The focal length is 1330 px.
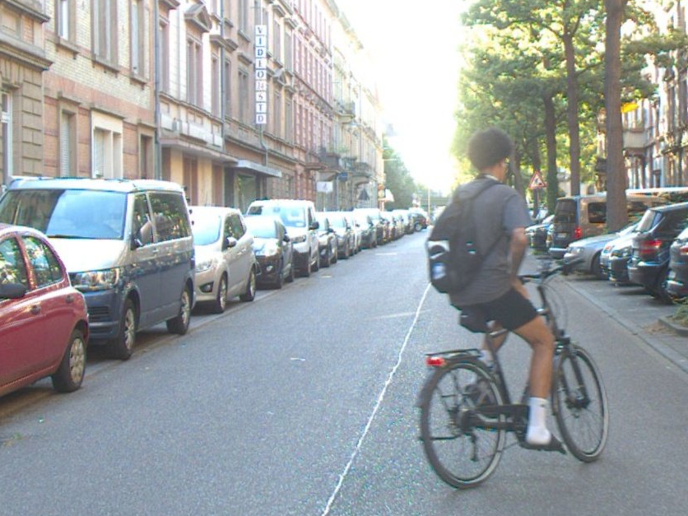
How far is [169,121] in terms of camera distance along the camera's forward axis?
1637 inches

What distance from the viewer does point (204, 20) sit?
4634 cm

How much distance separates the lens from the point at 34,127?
2853cm

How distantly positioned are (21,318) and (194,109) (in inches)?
1372

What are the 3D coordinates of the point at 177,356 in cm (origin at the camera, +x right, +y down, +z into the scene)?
(-183, 104, 1493)

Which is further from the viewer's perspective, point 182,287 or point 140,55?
point 140,55

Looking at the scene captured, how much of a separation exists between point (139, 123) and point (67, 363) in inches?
1043

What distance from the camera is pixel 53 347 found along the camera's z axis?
11823 millimetres

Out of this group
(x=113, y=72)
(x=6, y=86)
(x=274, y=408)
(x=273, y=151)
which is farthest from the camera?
(x=273, y=151)

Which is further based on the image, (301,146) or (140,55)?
(301,146)

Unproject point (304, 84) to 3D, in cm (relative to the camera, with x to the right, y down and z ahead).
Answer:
(-226, -973, 7822)

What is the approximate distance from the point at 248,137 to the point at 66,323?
45.6 m

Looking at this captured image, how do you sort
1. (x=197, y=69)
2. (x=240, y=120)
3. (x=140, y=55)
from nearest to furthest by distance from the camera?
(x=140, y=55) → (x=197, y=69) → (x=240, y=120)

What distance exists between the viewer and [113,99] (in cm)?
3546

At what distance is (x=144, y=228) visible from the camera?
15.3 meters

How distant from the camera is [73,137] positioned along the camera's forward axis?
105 ft

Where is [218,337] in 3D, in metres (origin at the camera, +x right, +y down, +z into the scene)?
(-1.59, 0.96, 17.14)

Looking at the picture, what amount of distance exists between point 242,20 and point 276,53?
395 inches

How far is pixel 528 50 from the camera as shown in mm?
47227

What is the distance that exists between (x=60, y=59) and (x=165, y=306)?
51.7ft

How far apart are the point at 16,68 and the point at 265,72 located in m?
31.2

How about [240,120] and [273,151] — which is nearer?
[240,120]

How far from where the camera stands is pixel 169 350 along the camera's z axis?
15687 millimetres
